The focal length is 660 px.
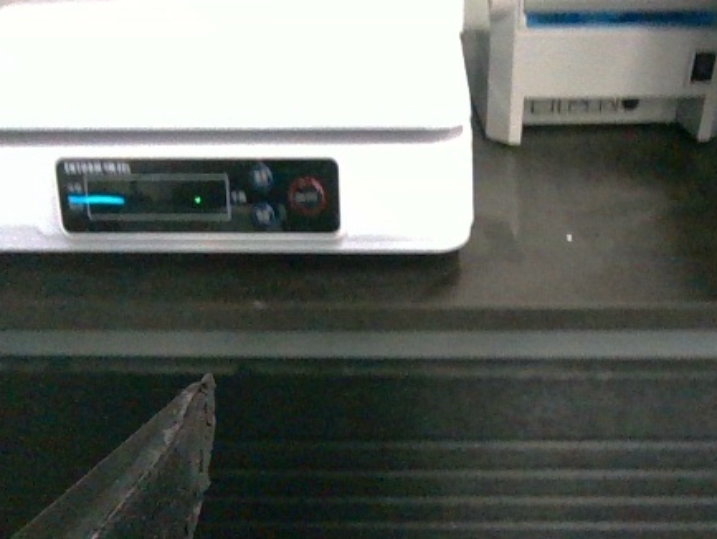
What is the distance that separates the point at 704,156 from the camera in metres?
0.449

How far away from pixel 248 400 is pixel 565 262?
0.591ft

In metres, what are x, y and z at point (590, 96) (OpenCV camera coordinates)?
(0.165, -0.123, 0.457)

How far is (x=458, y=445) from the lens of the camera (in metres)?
0.358

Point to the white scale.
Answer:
(174, 121)

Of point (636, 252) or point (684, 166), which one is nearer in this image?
point (636, 252)

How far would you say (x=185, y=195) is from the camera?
31.6cm

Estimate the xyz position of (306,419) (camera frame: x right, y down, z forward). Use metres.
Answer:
(-0.026, 0.078, 0.354)

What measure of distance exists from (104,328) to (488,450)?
20.6 cm

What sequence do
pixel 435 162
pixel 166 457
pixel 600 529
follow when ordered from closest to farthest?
pixel 166 457 → pixel 435 162 → pixel 600 529

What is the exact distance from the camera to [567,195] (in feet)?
1.343

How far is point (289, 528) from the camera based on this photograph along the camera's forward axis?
417 millimetres

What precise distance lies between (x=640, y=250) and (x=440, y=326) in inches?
4.92

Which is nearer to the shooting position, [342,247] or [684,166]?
[342,247]

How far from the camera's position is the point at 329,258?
1.152 ft

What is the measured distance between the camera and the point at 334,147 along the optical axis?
0.303 meters

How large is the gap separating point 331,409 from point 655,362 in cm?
16.7

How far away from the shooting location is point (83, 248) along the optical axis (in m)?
0.337
